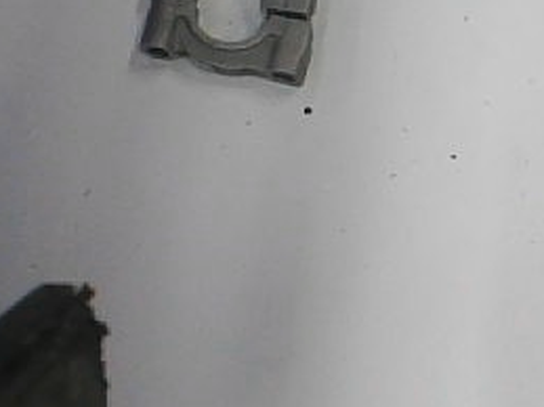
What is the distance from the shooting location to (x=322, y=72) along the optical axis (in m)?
0.330

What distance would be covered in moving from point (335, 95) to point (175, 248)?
0.228 ft

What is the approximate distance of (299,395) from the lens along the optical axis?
30.5 cm

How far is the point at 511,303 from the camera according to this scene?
307mm

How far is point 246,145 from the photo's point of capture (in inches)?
12.79

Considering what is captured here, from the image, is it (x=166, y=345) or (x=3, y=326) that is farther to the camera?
(x=166, y=345)

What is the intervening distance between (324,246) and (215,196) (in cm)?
3.7

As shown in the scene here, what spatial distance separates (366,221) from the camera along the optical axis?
0.316m

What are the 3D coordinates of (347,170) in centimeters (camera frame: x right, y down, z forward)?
(2.4, -1.0, 32.1)

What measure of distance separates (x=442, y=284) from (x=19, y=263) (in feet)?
0.417

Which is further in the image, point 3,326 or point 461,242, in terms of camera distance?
point 461,242

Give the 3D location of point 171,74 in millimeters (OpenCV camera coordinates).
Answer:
(-32, -42, 333)

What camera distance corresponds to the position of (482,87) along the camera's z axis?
1.066ft

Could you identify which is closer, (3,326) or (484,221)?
(3,326)

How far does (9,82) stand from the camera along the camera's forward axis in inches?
13.19

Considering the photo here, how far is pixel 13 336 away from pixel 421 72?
244mm

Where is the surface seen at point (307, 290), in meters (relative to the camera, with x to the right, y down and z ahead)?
(0.011, 0.026, 0.312)

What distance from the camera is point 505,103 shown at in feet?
1.060

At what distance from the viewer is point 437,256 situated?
0.312 m

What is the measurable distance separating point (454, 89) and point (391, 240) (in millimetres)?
54

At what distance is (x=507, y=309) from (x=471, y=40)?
0.088 m
